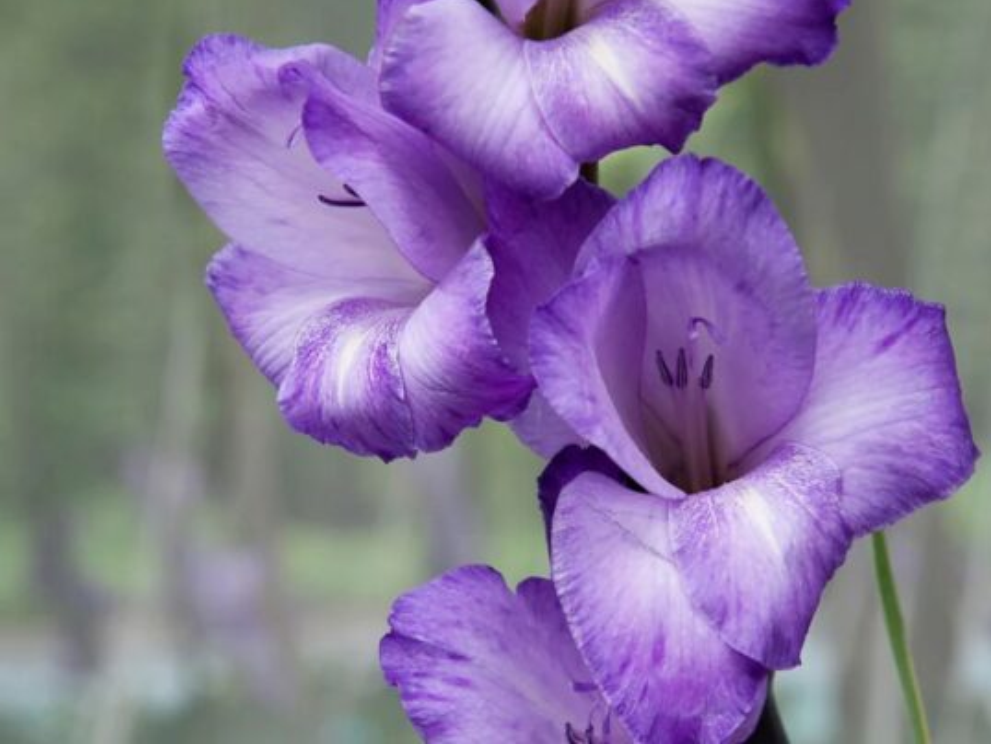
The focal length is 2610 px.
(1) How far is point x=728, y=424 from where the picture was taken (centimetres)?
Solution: Point x=728, y=424 sits about 57.0 centimetres away.
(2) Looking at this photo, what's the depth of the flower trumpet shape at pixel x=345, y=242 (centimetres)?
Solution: It's 58.0 centimetres away.
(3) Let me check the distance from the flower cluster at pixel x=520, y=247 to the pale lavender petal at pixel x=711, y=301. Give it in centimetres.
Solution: Roughly 4.6 centimetres.
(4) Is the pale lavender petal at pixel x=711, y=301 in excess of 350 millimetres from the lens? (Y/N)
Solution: Y.
